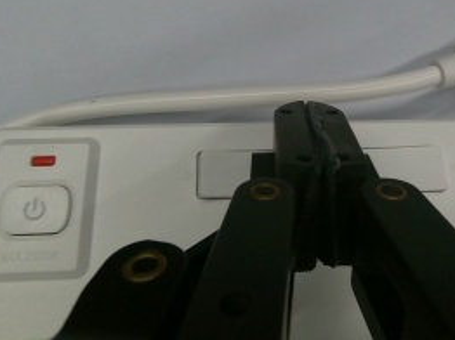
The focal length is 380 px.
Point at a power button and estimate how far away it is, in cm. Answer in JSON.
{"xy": [35, 205], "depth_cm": 10.2}
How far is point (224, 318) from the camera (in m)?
0.047
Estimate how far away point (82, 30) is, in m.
0.150
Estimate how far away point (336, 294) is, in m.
0.101
